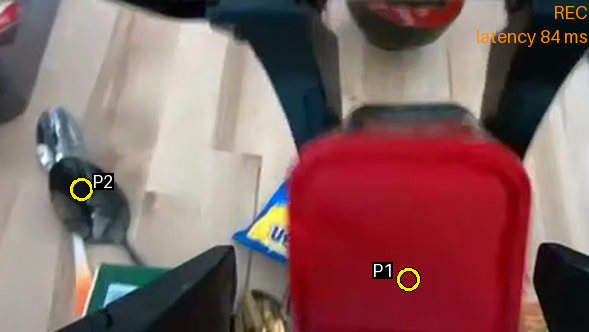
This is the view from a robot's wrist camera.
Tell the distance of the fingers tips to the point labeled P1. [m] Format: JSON {"value_m": 0.012}
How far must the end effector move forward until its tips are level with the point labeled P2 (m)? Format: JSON {"value_m": 0.226}
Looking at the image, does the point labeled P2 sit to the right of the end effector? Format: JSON {"value": false}
